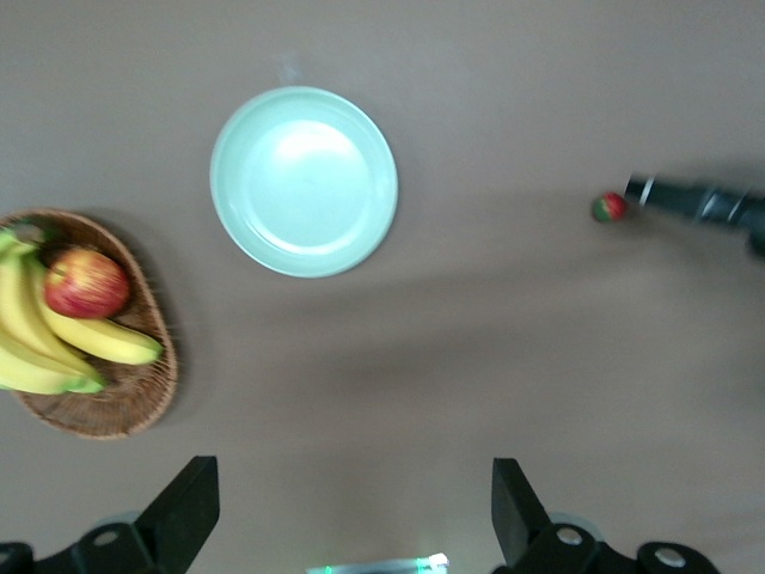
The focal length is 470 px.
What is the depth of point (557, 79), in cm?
48.8
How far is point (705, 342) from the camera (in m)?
0.569
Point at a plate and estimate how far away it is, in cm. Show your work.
Location: (305, 179)
Endpoints: (234, 113), (373, 251)
Span in the image = √((373 - 234)² + (251 - 113)²) = 196 px
Actual span ≈ 20.6 cm
Distance = focal length · actual span / span in the image = 470 · 20.6 / 196 = 49.4 cm
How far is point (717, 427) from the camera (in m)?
0.600
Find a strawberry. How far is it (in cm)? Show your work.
Location: (609, 209)
Endpoints: (592, 206), (628, 206)
Span in the image = 628 - 592 = 36 px
Actual span ≈ 4.0 cm
Distance = focal length · actual span / span in the image = 470 · 4.0 / 36 = 52.2 cm
